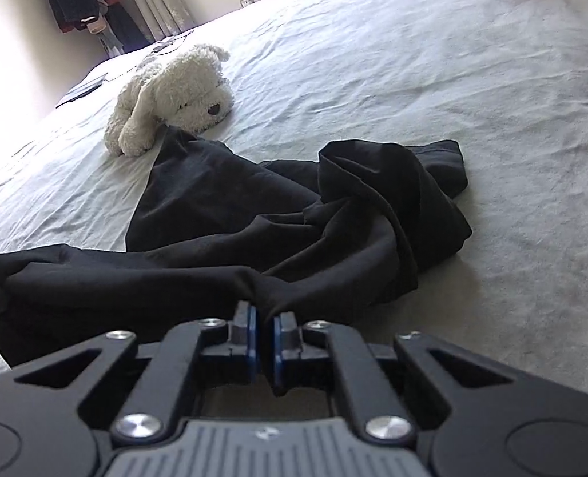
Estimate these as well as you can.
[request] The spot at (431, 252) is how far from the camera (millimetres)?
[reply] 268mm, roughly.
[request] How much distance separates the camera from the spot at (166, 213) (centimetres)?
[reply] The camera is 40cm from the spot at (166, 213).
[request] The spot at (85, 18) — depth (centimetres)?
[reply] The camera is 209cm from the spot at (85, 18).
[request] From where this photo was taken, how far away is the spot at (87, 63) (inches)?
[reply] Maybe 93in.
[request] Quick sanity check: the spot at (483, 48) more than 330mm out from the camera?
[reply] yes
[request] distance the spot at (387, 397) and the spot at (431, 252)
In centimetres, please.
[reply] Roughly 21cm in a straight line.
